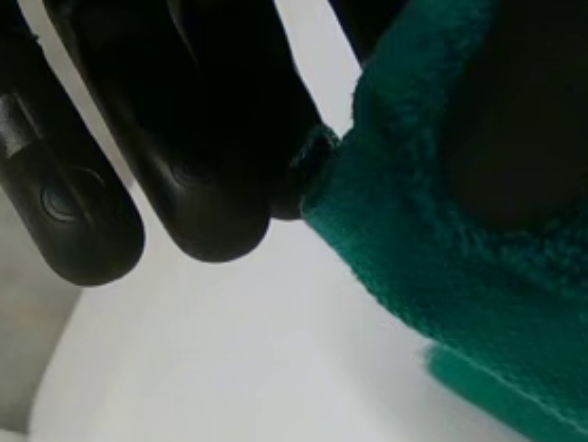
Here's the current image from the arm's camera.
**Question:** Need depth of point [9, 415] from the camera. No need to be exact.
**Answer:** I'd estimate 65cm.

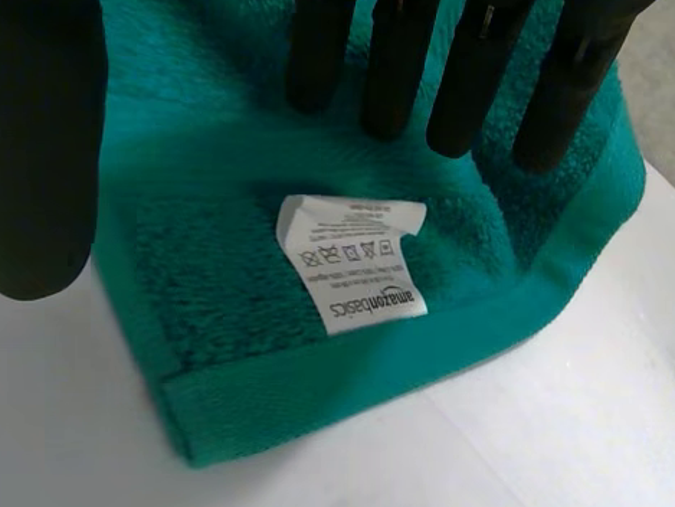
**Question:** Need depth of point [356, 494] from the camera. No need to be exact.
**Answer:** I'd estimate 13cm.

